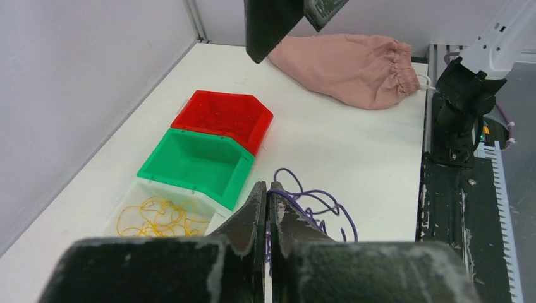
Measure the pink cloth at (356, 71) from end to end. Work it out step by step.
Physical size ≈ 32.7 cm
Edge pixels: (280, 69), (415, 74)
Apparent size = √((415 - 280)² + (74 - 69)²) = 135 px
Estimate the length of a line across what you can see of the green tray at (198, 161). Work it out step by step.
Physical size ≈ 18.4 cm
Edge pixels: (156, 147), (245, 179)
Apparent size = √((245 - 156)² + (179 - 147)²) = 95 px
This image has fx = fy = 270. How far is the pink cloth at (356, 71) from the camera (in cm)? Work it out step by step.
Distance = focal length · physical size / apparent size = 270 · 32.7 / 135 = 65.4 cm
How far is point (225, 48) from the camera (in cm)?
86.4
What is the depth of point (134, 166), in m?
0.609
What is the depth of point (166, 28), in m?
0.821
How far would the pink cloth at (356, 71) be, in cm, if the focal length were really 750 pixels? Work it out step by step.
Distance = focal length · physical size / apparent size = 750 · 32.7 / 135 = 181.7 cm
